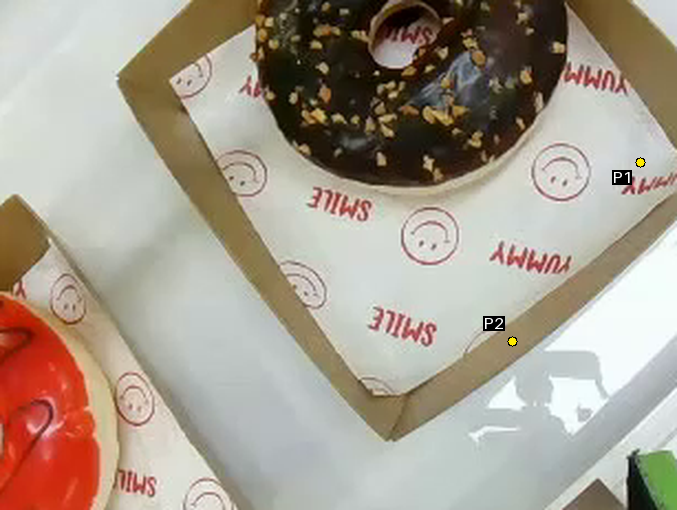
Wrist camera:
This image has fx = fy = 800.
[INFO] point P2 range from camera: 229 mm
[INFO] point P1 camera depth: 232 mm
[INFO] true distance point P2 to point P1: 68 mm
